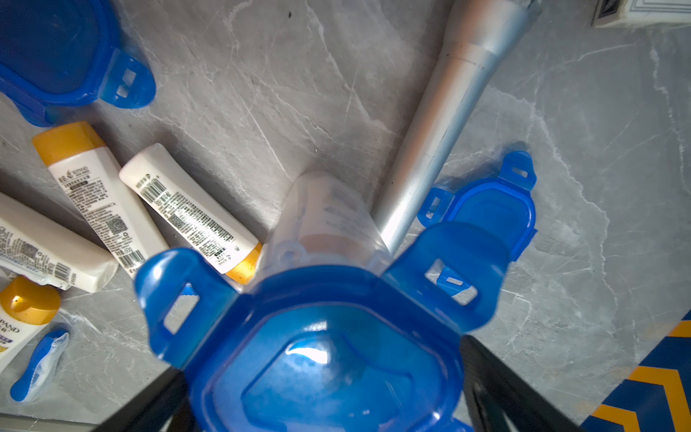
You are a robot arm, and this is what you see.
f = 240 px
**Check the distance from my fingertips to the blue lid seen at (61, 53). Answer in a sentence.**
The blue lid seen at (61, 53) is 9.3 inches away.

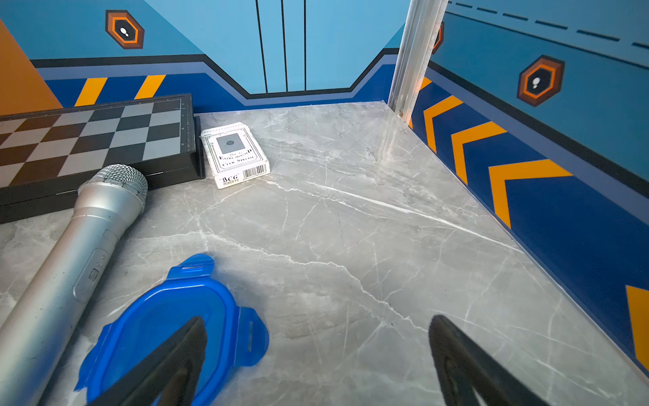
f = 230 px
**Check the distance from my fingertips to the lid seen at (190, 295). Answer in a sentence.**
The lid seen at (190, 295) is 4.7 inches away.

